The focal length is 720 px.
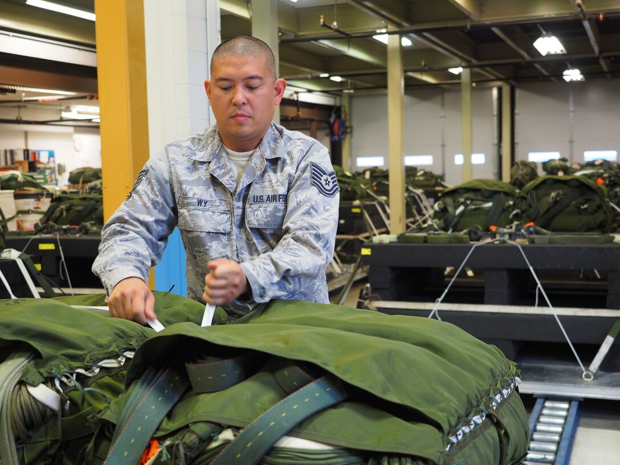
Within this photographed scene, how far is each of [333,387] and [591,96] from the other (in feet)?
69.8

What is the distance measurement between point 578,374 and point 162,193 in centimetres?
360

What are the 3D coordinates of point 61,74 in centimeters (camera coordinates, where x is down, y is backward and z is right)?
(-232, -1057, -363)

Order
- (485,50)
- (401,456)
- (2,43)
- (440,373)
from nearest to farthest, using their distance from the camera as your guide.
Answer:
1. (401,456)
2. (440,373)
3. (2,43)
4. (485,50)

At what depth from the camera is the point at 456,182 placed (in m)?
22.1

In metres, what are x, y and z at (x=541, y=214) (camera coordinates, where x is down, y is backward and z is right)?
(-0.16, -6.43, 2.06)

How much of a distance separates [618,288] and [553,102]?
17408 millimetres

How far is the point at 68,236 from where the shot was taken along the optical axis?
626 cm

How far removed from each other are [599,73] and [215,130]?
19.7m

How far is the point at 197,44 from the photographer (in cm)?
429

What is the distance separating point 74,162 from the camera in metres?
23.7

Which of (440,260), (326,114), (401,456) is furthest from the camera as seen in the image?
(326,114)

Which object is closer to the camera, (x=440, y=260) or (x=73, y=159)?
(x=440, y=260)

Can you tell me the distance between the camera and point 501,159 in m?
21.3

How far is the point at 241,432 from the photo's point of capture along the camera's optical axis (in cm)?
99

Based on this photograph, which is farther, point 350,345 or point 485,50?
point 485,50

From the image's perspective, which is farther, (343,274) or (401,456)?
(343,274)

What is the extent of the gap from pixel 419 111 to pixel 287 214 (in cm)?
2137

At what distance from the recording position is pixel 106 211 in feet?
13.9

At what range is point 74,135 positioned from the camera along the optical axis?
77.7ft

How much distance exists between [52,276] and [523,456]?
18.5ft

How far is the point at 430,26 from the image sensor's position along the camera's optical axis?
11.2 meters

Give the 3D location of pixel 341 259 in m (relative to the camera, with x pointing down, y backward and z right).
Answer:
(0.39, -10.34, 0.45)
